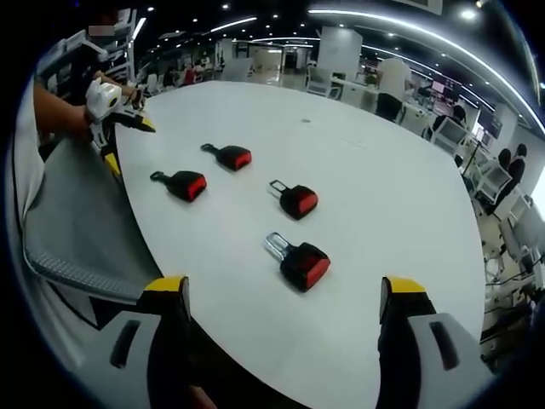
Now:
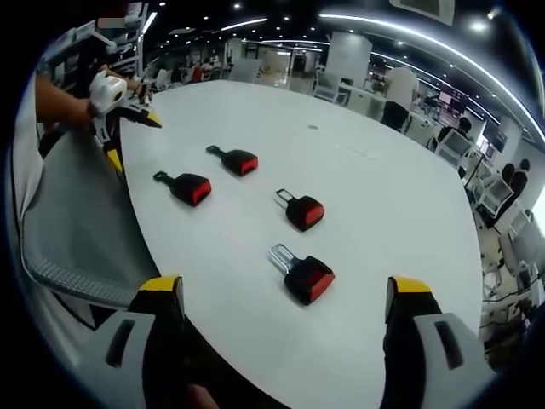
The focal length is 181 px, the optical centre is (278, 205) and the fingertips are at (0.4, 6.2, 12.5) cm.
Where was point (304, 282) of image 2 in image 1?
[299, 268]
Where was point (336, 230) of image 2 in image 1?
[331, 217]
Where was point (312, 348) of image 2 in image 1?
[311, 336]
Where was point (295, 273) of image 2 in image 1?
[291, 260]
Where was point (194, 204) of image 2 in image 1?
[190, 199]
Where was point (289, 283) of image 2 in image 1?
[284, 270]
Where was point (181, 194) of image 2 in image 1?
[178, 191]
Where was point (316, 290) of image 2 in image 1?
[312, 276]
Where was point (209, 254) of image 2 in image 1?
[206, 247]
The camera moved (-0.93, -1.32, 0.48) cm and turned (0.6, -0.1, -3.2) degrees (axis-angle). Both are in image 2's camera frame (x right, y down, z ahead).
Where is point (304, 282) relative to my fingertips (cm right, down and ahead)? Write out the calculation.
Same point in image 1: (299, 268)
Lens distortion: too large to triangulate
Depth by eye ≈ 20.5 cm
Right of the camera ≈ 3.1 cm
Down from the camera ≈ 9.4 cm
From the fingertips = (right, down, depth) - fingertips = (3.1, 9.4, 20.5) - (0.4, 6.2, 12.5) = (2.7, 3.2, 8.0) cm
Between the fingers? no
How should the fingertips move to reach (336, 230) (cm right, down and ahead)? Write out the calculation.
Same point in image 1: (331, 217)
Lens distortion: small
With the camera's turn undone = (331, 217) rotated by (-0.6, 0.1, 3.2) degrees = (331, 222)
Shift in y = 222 - 230 = -8 px, too small to triangulate
Depth by eye ≈ 30.1 cm
Right of the camera ≈ 10.1 cm
Down from the camera ≈ 4.4 cm
From the fingertips = (right, down, depth) - fingertips = (10.1, 4.4, 30.1) - (0.4, 6.2, 12.5) = (9.7, -1.8, 17.6) cm
Between the fingers? no
